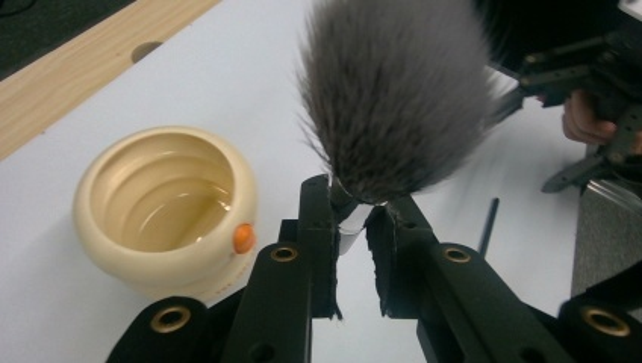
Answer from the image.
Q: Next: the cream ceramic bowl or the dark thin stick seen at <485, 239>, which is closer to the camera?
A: the cream ceramic bowl
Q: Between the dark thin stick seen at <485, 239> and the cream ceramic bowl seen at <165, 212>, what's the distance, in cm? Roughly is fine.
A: roughly 30cm
